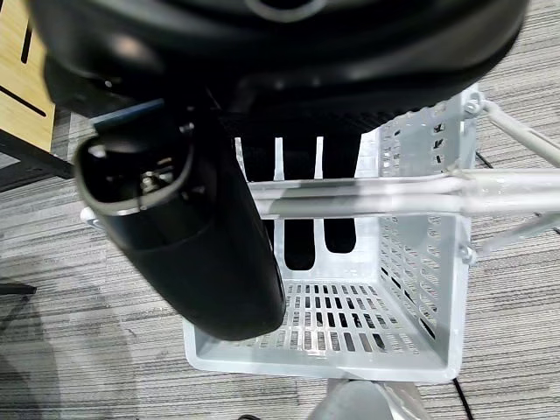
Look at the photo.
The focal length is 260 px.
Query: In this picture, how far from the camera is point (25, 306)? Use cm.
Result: 82.0 cm
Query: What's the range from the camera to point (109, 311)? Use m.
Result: 0.748 m
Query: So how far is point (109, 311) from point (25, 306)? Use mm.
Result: 325 mm
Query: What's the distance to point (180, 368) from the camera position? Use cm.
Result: 65.7 cm
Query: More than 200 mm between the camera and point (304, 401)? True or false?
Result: true
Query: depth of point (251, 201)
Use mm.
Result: 72 mm
